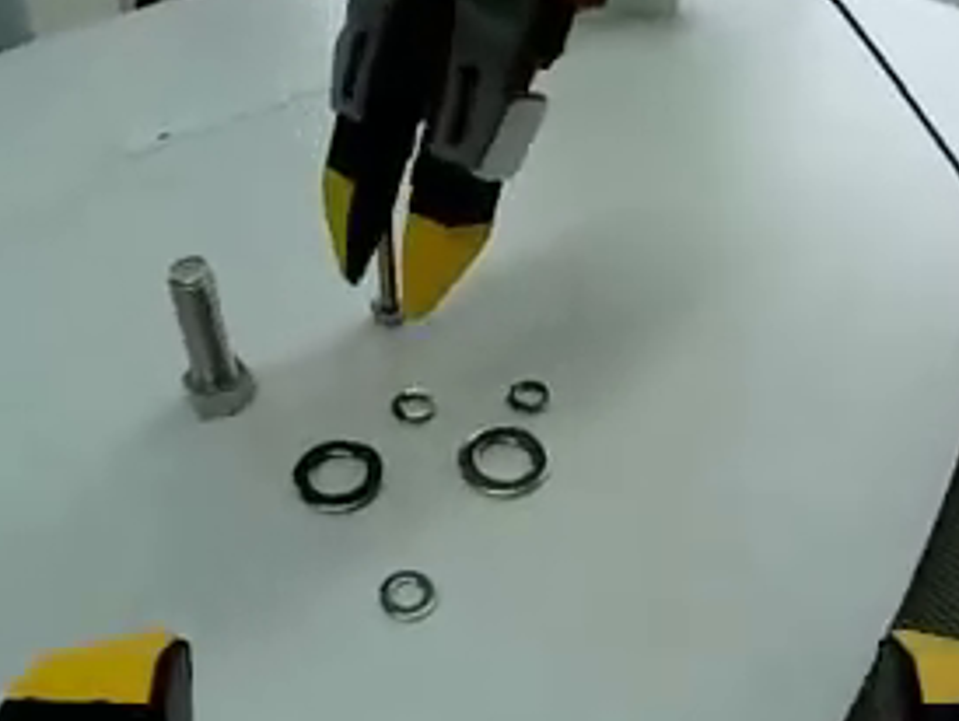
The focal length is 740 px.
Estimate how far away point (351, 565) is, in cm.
23.9
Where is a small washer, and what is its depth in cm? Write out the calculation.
Location: (484, 442)
Opposite edges: (460, 462), (547, 462)
Size in pixels = 547 − 460 = 87 px
Real size ≈ 3.4 cm
Depth = focal length × real size / size in pixels = 740 × 3.4 / 87 = 28.9 cm
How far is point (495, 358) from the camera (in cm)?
33.5
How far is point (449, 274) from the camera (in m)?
0.26
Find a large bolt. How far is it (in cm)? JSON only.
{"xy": [218, 383], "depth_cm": 29.0}
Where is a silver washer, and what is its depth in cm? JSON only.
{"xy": [407, 593], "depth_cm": 23.2}
